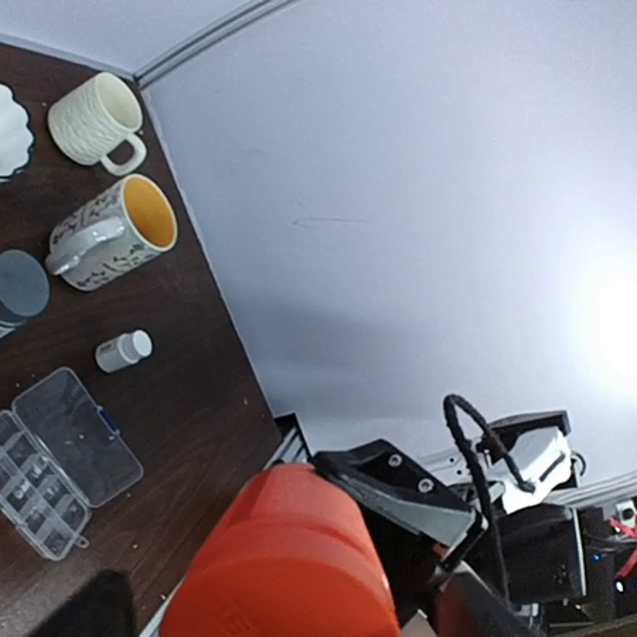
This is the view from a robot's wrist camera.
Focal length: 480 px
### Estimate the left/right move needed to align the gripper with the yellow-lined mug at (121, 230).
left 0.159 metres

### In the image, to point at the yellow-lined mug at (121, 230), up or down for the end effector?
up

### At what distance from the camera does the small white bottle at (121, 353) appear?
~0.480 metres

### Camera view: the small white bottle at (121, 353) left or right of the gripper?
left

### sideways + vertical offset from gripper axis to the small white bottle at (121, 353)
left 0.175 metres, then down 0.110 metres

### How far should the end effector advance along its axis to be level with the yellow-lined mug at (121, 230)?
~0.369 metres

